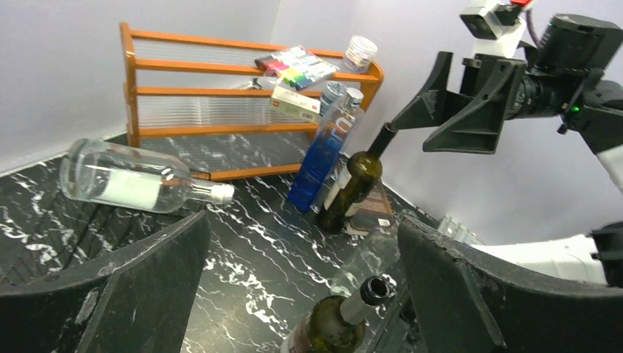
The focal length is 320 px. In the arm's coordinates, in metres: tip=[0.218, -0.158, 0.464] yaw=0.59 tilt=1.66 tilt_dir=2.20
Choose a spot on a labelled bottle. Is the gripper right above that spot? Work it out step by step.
Labelled bottle: at (120, 176)
Where the gripper would land: below the picture
Offset right in the picture ~ -0.188 m
Offset up in the picture ~ 0.241 m
Picture right, in the arm's axes = (cos(yaw), sin(yaw)) = (cos(0.59), sin(0.59)) = (0.831, 0.556)
Picture up, in the arm's axes = (-sin(yaw), cos(yaw)) = (-0.556, 0.831)
Move = offset right * picture right + offset up * picture up = -0.188 * (0.831, 0.556) + 0.241 * (-0.556, 0.831) = (-0.290, 0.096) m
New position = tip + move = (0.218, -0.158) + (-0.290, 0.096) = (-0.072, -0.062) m
Distance to move = sqrt((-0.290)**2 + 0.096**2) = 0.305 m
Lined up (within 0.02 m)? 0.305 >= 0.02, so no
